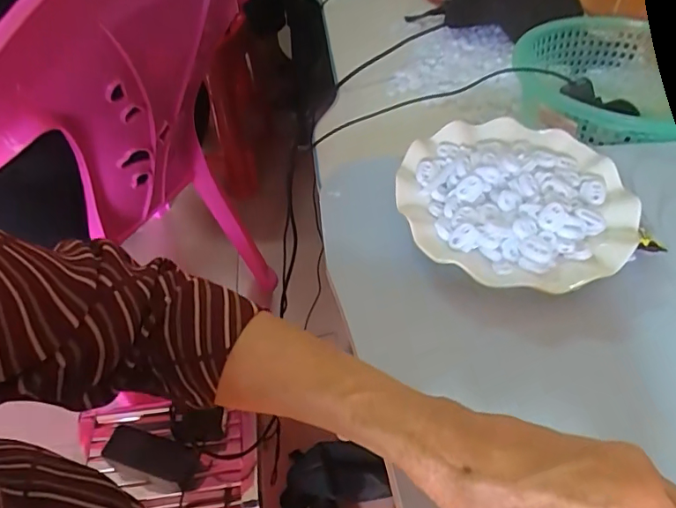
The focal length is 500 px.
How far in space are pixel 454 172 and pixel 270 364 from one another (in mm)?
230

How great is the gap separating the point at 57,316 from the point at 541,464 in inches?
9.27

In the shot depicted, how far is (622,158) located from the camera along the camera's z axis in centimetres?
45.4

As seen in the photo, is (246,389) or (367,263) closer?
(246,389)

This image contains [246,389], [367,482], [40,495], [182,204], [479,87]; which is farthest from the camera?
[182,204]

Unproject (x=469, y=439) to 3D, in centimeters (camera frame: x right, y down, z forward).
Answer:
(5.8, 8.2, 22.2)

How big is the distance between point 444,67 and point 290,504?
786 mm

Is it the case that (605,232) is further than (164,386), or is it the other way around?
(605,232)

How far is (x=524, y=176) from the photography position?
1.294ft

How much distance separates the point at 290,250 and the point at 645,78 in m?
0.51

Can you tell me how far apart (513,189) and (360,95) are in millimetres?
336

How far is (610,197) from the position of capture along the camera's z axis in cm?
39.8

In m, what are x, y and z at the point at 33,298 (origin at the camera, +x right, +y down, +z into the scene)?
(-0.149, 0.022, 0.246)

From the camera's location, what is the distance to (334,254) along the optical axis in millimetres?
400

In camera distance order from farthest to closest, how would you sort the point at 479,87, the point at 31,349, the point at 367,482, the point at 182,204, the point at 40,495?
the point at 182,204 → the point at 367,482 → the point at 479,87 → the point at 40,495 → the point at 31,349

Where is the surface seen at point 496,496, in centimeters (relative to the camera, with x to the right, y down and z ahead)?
(6.4, 9.9, 20.4)

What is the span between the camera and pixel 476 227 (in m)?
0.36

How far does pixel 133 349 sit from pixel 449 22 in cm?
67.2

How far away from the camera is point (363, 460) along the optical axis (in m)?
0.91

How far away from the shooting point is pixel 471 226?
36.5cm

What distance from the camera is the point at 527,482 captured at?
20.3cm

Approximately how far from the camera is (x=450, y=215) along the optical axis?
1.251ft

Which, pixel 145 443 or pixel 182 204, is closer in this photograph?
pixel 145 443
